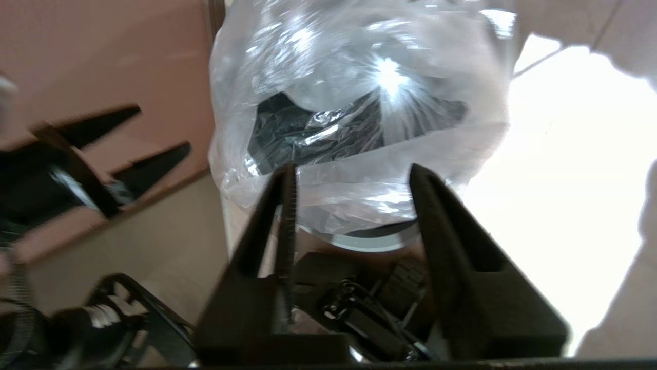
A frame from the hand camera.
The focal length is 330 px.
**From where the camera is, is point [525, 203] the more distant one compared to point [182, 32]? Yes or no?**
No

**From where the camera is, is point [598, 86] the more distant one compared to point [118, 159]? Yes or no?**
No

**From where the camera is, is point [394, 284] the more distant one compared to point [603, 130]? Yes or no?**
Yes

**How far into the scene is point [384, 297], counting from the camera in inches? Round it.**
The distance from the camera to point [384, 297] comes out to 23 inches.

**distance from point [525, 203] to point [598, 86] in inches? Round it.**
Point [525, 203] and point [598, 86] are 7 inches apart.

